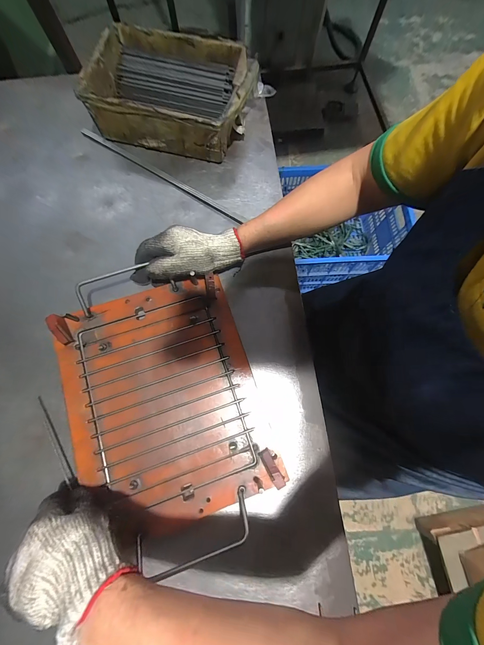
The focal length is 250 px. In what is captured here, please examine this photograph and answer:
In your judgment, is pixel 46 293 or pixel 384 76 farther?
pixel 384 76

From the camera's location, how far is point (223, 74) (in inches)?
17.16

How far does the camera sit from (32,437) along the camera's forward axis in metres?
0.33

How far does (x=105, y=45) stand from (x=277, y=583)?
0.84 meters

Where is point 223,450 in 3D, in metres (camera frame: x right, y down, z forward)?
(-0.024, 0.166, 0.322)

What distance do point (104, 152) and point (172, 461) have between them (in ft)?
1.72

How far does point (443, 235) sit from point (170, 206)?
1.249ft

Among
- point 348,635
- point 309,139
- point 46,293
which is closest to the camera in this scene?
point 348,635

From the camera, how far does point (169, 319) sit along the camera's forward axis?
1.186 ft

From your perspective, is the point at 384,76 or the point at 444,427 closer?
the point at 444,427

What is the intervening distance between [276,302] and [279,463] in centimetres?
22.5

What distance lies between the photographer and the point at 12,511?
306mm

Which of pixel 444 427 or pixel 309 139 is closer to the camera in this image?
pixel 444 427

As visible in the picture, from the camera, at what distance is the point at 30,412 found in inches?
13.38

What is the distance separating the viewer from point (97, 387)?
335 millimetres

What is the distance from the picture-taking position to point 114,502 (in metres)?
0.30

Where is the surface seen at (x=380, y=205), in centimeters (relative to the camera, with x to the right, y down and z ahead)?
(18.5, -15.6, 33.2)

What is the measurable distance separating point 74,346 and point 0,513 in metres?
0.22

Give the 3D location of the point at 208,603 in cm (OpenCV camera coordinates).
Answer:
(-2.6, 22.4, 19.7)

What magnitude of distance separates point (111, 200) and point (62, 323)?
227 millimetres

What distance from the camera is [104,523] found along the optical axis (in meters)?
0.24

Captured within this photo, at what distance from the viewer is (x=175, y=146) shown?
428 mm

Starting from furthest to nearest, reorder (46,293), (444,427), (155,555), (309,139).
1. (309,139)
2. (46,293)
3. (155,555)
4. (444,427)
